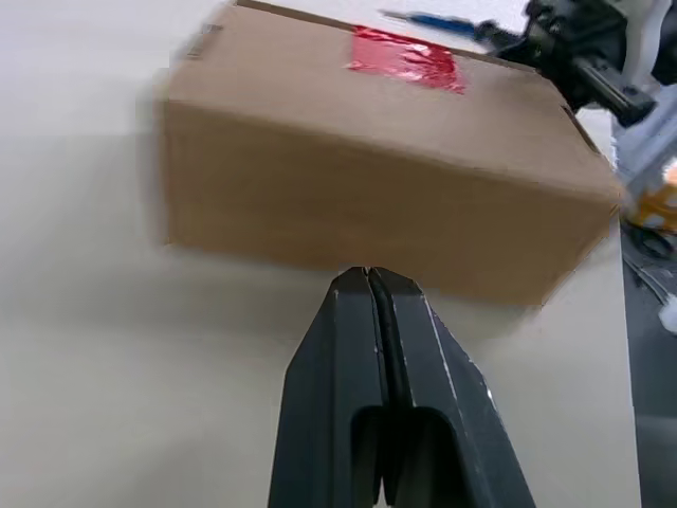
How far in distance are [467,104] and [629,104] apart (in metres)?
0.088

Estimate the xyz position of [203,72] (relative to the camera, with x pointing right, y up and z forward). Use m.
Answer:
(-0.041, 0.056, 0.127)

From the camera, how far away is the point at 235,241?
0.148 metres

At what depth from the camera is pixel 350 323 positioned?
0.222ft

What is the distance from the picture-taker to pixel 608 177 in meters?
0.139

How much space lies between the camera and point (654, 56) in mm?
210

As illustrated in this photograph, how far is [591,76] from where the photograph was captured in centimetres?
20.2

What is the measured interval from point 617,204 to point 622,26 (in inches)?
5.33

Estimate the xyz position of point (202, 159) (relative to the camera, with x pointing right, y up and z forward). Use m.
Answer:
(-0.040, 0.029, 0.124)

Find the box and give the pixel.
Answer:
(370, 202)

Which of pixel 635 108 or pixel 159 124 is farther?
pixel 635 108

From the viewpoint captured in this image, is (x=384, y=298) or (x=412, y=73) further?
(x=412, y=73)

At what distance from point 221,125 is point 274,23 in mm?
83

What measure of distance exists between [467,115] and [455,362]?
0.115 m

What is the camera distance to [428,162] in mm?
120

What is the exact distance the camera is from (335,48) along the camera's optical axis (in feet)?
0.551

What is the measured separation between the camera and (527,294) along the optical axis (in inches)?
6.68

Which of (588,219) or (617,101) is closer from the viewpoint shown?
(588,219)
